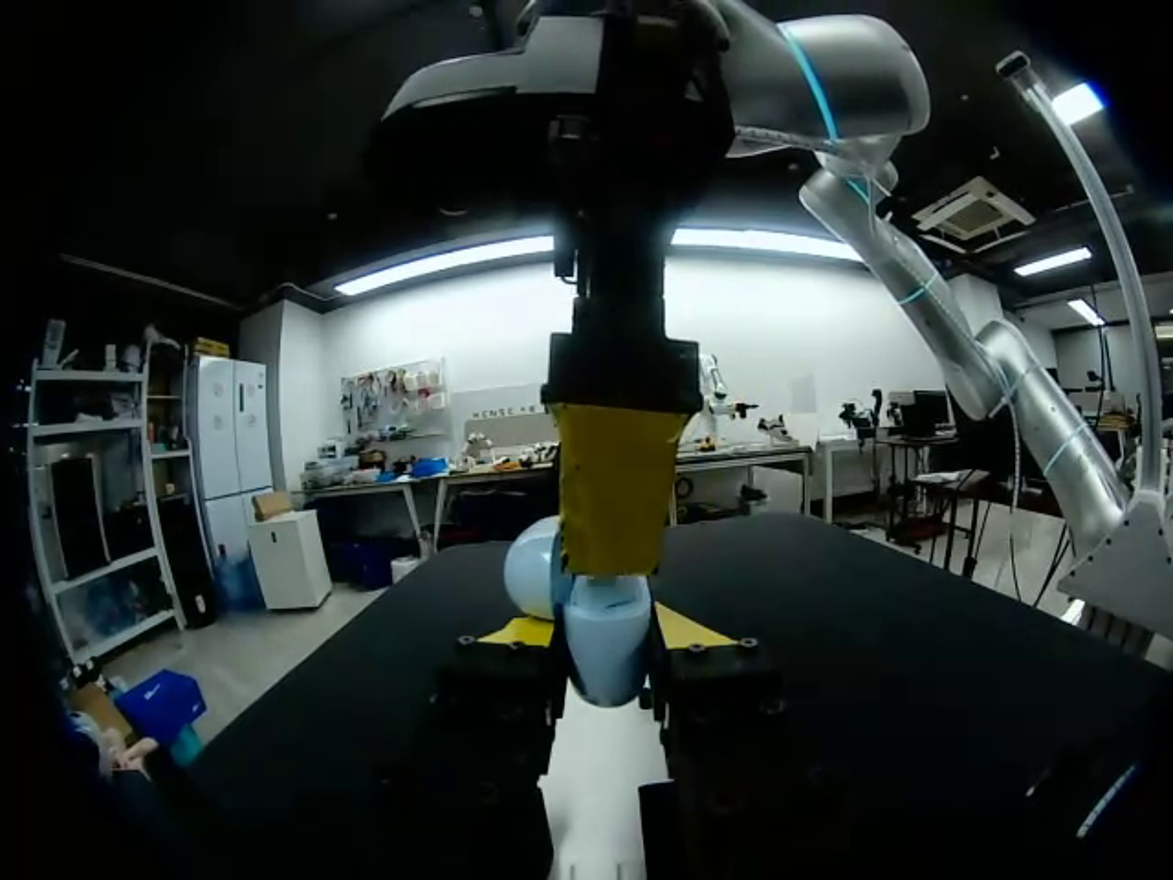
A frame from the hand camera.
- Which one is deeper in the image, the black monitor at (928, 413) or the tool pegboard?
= tool pegboard
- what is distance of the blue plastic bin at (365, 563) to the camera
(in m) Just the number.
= 2.260
